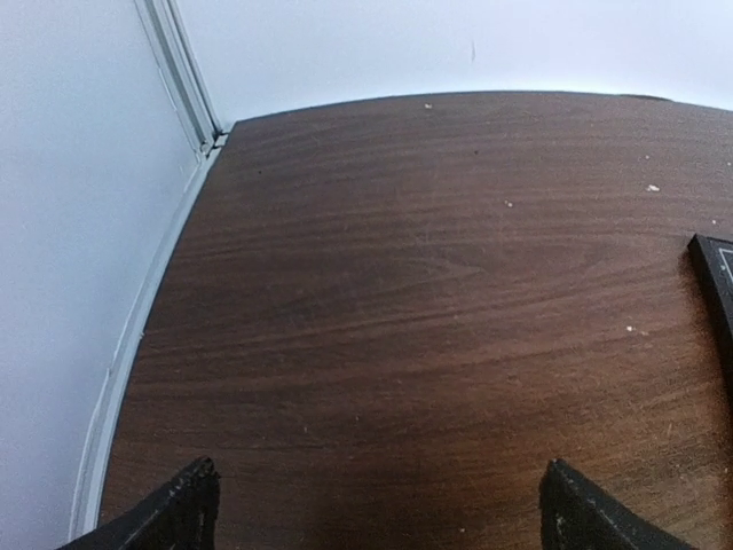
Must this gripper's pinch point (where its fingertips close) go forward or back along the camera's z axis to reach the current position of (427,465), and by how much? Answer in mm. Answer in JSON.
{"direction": "forward", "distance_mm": 52}

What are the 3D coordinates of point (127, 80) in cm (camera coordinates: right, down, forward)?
(-22.6, -18.7, 26.6)

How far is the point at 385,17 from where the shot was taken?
324 mm

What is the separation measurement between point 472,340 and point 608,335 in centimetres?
7.2

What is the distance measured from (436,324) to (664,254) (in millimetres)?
157

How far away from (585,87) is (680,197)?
221mm

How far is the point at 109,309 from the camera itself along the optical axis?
242mm

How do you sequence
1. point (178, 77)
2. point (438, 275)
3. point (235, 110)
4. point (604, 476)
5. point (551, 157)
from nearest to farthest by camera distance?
point (604, 476) → point (438, 275) → point (551, 157) → point (178, 77) → point (235, 110)

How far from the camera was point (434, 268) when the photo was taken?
0.689ft

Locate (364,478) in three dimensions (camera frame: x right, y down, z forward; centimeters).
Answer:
(-0.5, 7.9, 14.5)

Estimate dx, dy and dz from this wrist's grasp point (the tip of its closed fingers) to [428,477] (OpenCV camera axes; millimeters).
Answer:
(20, 24, 49)

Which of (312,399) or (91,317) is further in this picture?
(91,317)

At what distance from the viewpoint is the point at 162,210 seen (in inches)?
12.72

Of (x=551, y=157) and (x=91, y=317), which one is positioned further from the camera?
(x=551, y=157)

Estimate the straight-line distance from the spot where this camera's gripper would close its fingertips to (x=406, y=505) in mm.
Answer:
55

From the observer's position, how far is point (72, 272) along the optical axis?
20.8cm

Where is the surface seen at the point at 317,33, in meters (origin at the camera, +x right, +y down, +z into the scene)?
(-0.060, -0.258, 0.334)

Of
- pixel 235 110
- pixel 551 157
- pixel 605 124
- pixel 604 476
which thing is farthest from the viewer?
pixel 235 110

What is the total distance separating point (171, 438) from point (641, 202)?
0.329 meters

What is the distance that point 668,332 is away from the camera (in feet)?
0.538

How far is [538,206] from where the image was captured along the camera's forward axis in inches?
9.20

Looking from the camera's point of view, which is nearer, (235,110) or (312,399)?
(312,399)

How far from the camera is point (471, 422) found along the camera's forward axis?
0.506 feet

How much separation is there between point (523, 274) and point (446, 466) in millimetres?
111

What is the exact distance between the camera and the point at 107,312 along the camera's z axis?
239mm

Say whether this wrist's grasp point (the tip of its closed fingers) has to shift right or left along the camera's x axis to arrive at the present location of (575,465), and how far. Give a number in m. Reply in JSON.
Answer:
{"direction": "right", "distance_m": 0.082}

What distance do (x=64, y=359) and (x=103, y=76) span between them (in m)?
0.227
